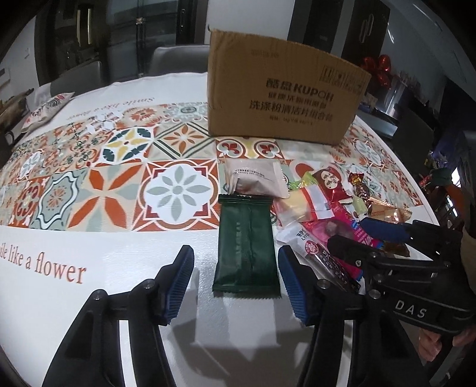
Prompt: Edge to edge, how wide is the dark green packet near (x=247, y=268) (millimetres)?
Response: About 47 mm.

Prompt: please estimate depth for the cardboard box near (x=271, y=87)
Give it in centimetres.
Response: About 19.1 cm.

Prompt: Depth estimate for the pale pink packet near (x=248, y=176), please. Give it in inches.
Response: About 6.7 in.

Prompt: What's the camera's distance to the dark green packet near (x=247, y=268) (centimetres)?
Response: About 13.6 cm.

